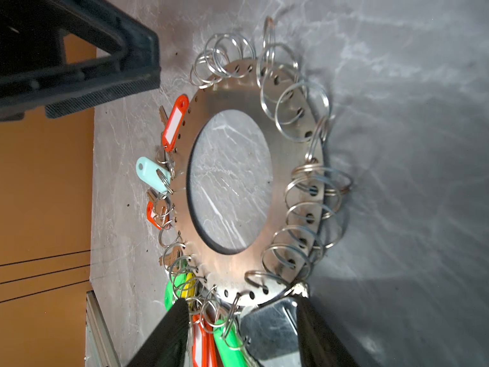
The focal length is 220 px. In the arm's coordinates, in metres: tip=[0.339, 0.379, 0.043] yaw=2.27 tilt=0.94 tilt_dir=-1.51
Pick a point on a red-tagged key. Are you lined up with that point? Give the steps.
Red-tagged key: pixel (171, 131)
Spot straight below the gripper: (273, 291)
Gap right in the image ≈ -0.105 m
Gap up in the image ≈ 0.097 m
Image right, in the arm's axes = (cos(yaw), sin(yaw)) = (cos(2.27), sin(2.27)) = (-0.644, 0.765)
Image up, in the arm's axes = (-sin(yaw), cos(yaw)) = (-0.765, -0.644)
Move = gap right · image right + gap up · image up = -0.105 · (-0.644, 0.765) + 0.097 · (-0.765, -0.644) = (-0.007, -0.143) m
New position = tip + move = (0.339, 0.379) + (-0.007, -0.143) = (0.332, 0.236) m
Distance to move = √((-0.007)² + (-0.143)²) = 0.143 m
Lined up (within 0.02 m)? 0.143 ≥ 0.02, so no
